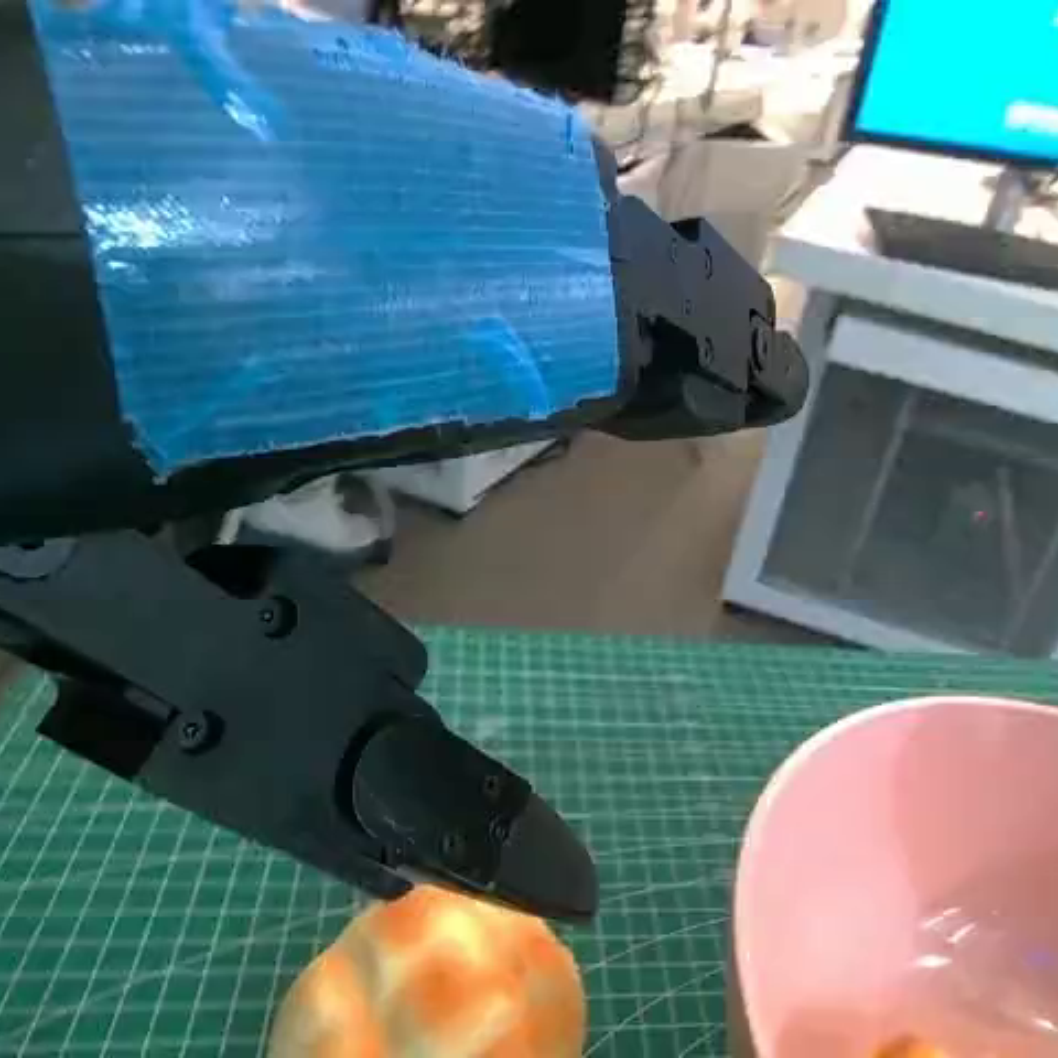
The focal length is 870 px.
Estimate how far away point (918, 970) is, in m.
0.266
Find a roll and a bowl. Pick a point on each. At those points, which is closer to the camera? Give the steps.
Roll: pixel (435, 979), depth ~ 21.1 cm
Bowl: pixel (1026, 862), depth ~ 26.9 cm
Comparison: 21.1 < 26.9
Closer to the camera: roll
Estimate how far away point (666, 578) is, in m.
1.443
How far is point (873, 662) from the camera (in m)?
0.429
